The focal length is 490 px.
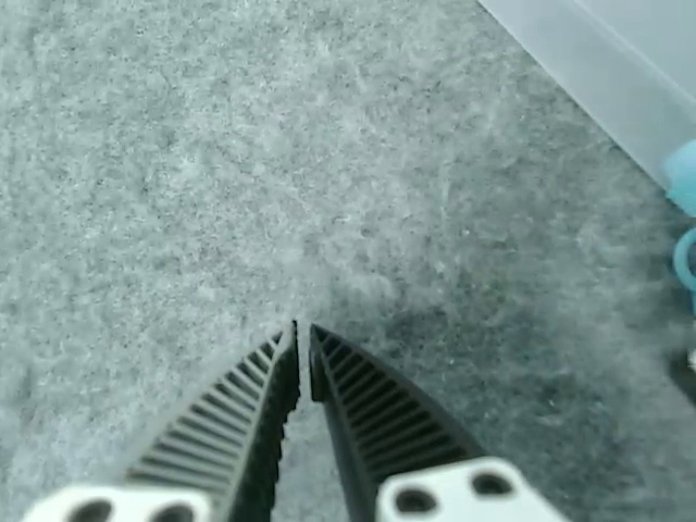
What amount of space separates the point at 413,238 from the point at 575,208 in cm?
5.1

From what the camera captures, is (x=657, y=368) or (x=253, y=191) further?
(x=253, y=191)

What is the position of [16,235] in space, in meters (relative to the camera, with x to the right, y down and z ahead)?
(-0.118, -0.009, 0.176)

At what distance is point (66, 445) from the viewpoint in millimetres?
155

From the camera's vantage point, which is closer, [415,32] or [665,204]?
[665,204]

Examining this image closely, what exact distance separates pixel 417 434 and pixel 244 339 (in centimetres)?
8.1

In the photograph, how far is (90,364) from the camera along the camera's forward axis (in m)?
0.161

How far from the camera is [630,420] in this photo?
0.136 metres

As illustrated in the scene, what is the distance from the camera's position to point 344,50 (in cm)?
17.9

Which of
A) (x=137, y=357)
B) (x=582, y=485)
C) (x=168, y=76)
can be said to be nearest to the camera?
(x=582, y=485)

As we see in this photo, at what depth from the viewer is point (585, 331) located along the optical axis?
0.472ft

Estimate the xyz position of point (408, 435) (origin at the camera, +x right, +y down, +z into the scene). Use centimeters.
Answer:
(1.1, 3.2, 8.9)

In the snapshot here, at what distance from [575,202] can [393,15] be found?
9.4 centimetres

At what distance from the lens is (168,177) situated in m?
0.175

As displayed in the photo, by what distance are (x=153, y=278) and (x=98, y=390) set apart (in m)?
0.039

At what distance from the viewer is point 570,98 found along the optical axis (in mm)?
163

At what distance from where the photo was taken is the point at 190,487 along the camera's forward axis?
0.256ft

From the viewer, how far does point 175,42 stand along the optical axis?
0.625ft

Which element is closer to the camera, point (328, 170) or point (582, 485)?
point (582, 485)

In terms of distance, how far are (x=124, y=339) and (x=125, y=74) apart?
4.02 inches

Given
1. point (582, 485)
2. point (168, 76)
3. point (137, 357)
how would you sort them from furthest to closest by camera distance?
1. point (168, 76)
2. point (137, 357)
3. point (582, 485)

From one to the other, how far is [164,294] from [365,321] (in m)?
0.068

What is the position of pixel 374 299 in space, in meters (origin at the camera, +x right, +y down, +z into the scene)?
(0.009, 0.012, 0.154)
